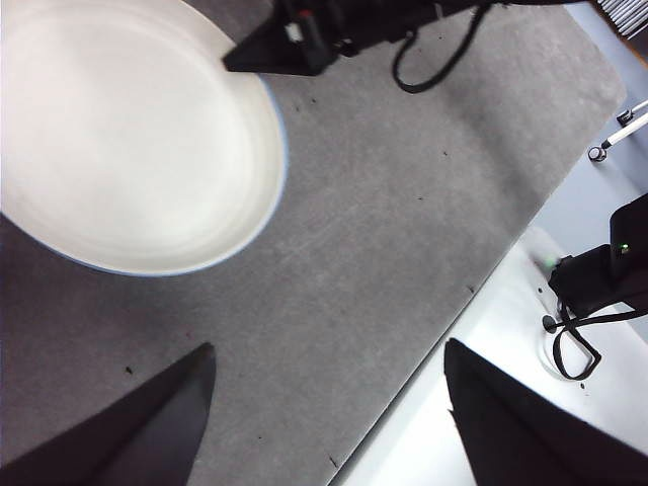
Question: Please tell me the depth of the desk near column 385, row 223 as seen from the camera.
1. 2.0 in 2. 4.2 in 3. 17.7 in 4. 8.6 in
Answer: 3

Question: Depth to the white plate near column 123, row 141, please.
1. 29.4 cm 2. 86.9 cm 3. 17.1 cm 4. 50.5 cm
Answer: 1

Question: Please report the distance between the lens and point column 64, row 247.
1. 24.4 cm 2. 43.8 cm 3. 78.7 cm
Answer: 1

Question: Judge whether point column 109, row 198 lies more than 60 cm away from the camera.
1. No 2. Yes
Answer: 1

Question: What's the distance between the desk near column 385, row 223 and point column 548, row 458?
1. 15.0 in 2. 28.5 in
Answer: 1

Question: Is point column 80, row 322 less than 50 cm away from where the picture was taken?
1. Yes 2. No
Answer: 1

